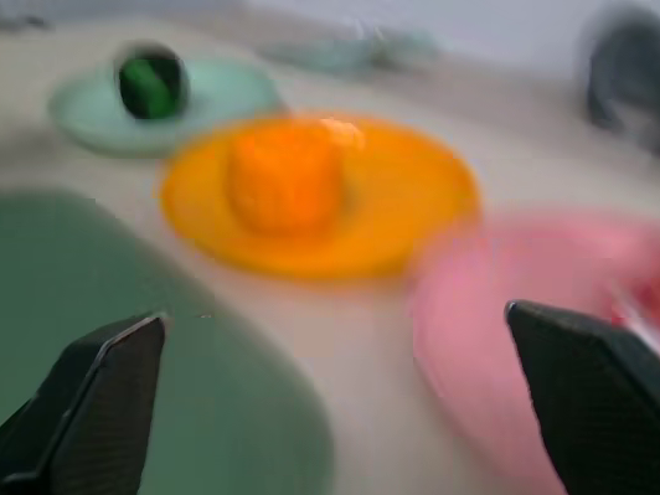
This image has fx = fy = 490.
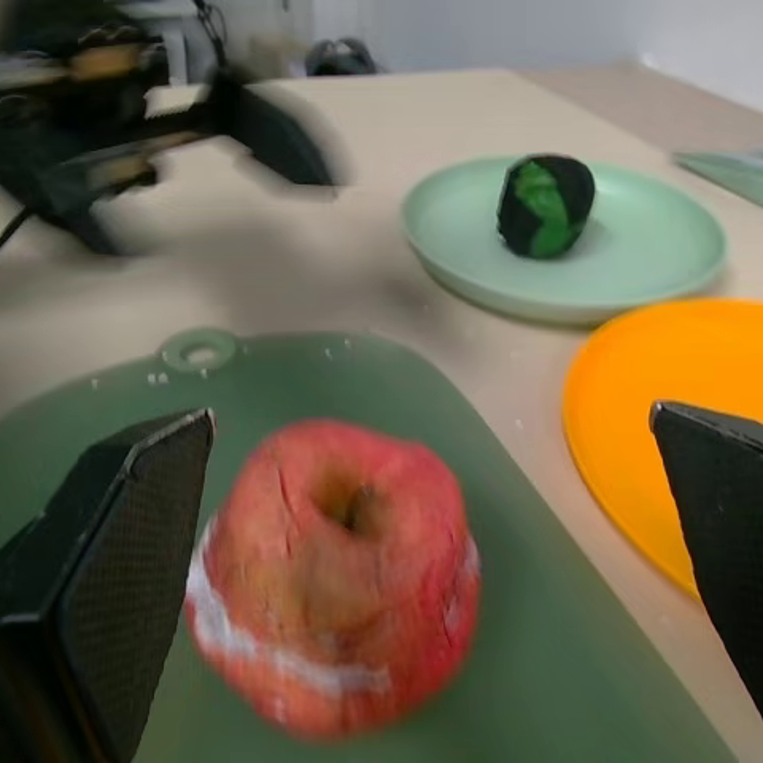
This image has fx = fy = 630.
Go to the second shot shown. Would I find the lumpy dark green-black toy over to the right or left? Right
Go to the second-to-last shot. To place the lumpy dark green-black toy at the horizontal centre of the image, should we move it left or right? Right
